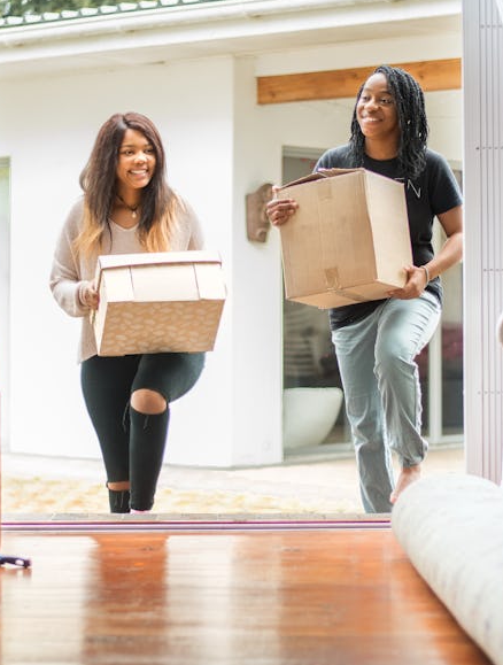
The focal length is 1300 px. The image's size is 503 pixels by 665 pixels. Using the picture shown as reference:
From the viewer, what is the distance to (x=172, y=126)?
7.15 metres

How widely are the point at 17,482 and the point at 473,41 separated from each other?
3533mm

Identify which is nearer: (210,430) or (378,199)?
(378,199)

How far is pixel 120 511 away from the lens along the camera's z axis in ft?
13.6

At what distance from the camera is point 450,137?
306 inches

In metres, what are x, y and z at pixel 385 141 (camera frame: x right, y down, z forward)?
(0.43, -0.61, 4.11)

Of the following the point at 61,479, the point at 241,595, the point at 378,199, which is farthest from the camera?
the point at 61,479

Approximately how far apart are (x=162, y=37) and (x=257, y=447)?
7.38ft

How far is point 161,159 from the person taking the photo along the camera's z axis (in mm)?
4216

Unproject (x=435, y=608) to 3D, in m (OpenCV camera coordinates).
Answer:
(0.38, 0.57, 2.69)

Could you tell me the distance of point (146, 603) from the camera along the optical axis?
2.77 m

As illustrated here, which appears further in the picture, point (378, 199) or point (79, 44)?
point (79, 44)

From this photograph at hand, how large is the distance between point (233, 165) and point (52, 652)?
489 cm

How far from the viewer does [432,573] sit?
2.61m

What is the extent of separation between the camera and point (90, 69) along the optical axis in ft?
24.0

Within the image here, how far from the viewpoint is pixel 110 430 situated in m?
4.10

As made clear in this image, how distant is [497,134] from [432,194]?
0.29 meters

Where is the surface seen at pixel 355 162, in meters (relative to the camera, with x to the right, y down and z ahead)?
(0.33, -0.54, 4.11)

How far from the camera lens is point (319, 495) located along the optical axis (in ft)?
20.4

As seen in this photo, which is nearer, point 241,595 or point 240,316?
point 241,595

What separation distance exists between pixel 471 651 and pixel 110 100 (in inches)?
213

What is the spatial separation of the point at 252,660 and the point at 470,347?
6.70 ft

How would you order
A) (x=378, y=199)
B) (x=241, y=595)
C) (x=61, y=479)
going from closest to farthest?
1. (x=241, y=595)
2. (x=378, y=199)
3. (x=61, y=479)
